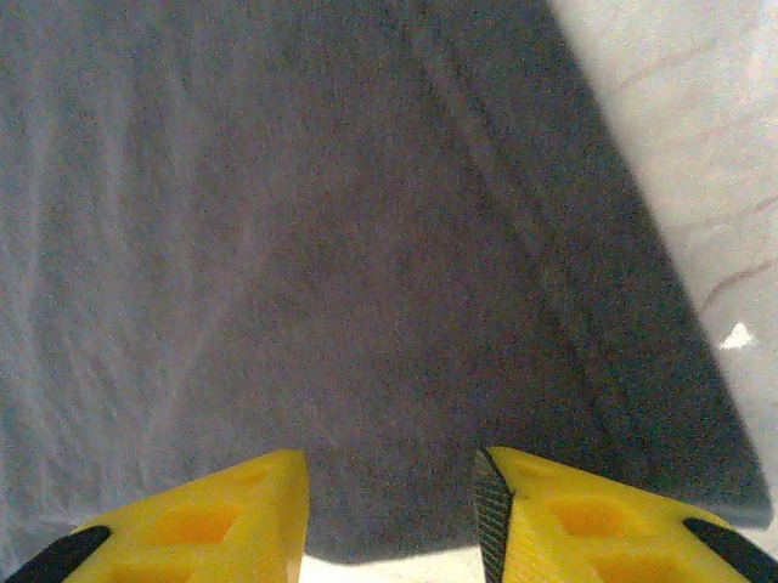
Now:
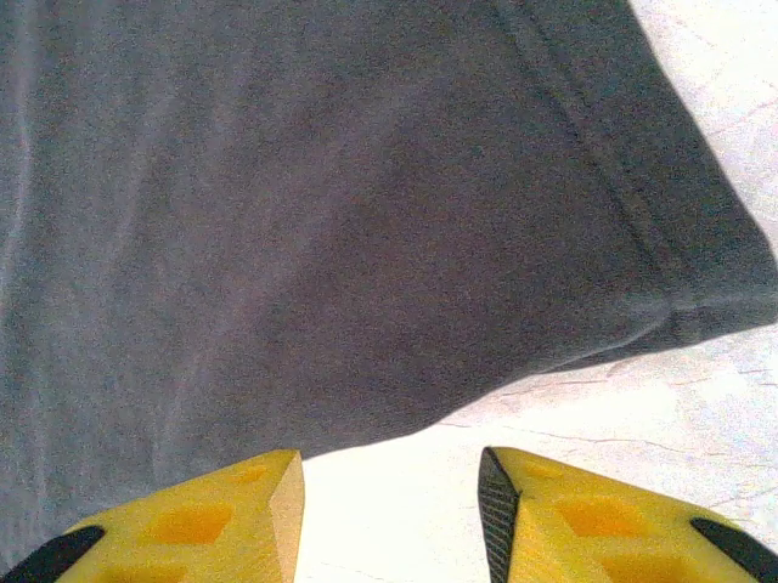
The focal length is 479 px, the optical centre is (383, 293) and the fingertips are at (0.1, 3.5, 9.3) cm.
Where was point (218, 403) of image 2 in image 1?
[203, 408]
